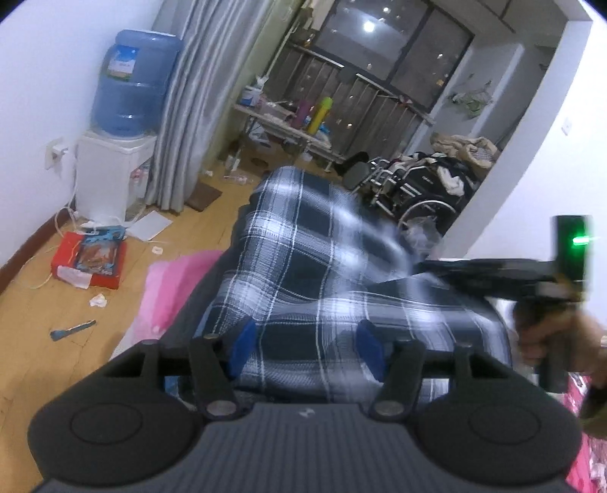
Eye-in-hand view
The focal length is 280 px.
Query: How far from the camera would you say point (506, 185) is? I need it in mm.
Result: 1387 millimetres.
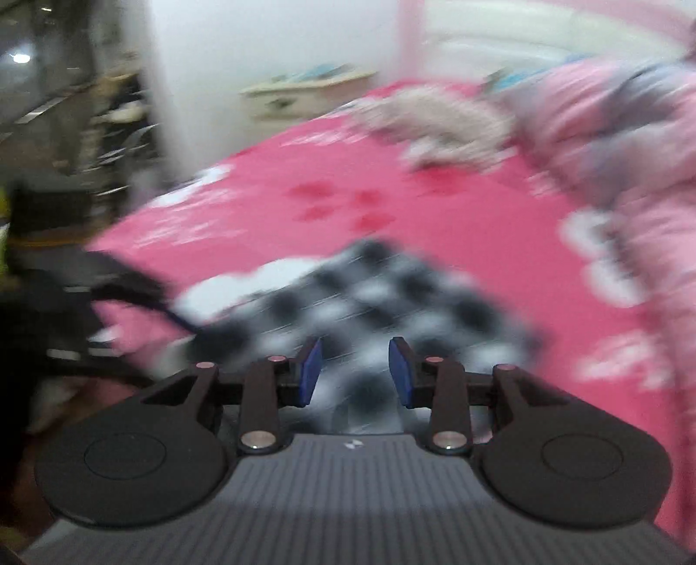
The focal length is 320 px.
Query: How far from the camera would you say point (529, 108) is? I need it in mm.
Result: 453 millimetres.
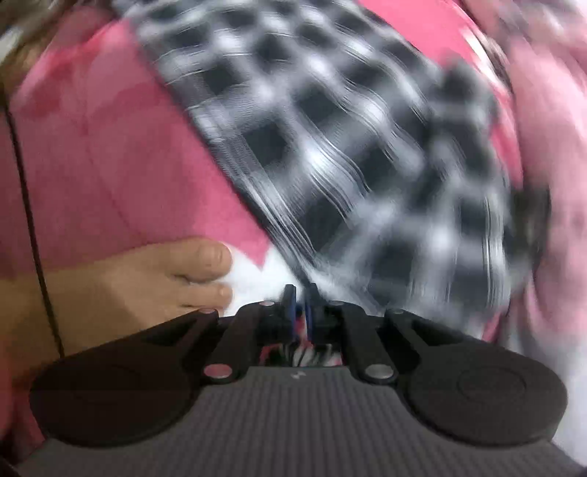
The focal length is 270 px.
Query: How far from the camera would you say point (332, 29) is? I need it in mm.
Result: 210 millimetres.
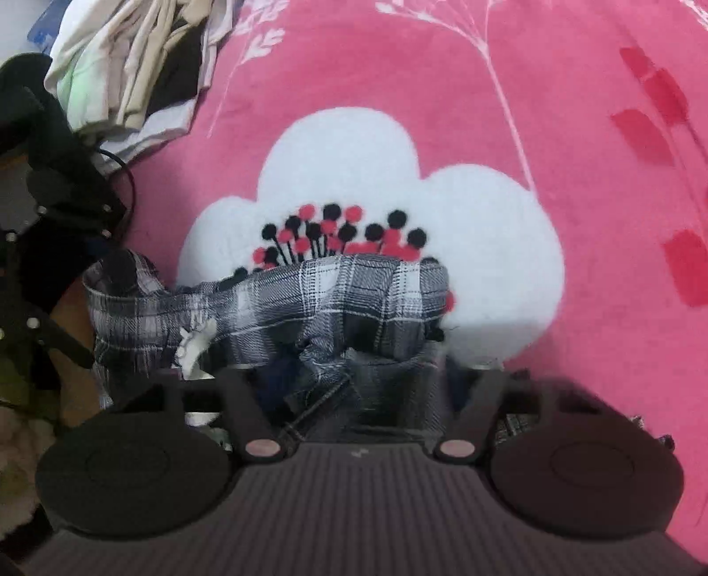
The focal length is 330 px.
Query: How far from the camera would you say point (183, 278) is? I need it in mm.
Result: 199 millimetres.
